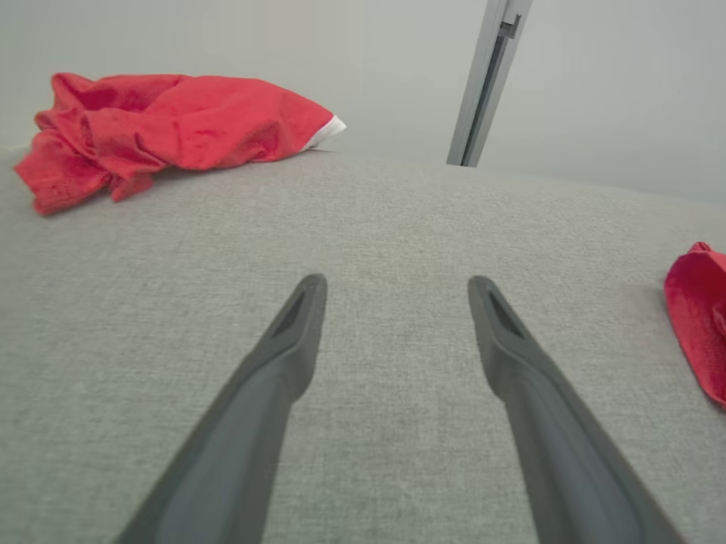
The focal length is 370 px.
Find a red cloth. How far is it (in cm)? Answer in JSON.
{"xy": [129, 125], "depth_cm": 25.1}
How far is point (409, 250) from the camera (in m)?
0.253
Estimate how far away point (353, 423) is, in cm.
15.6
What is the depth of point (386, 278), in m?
0.227
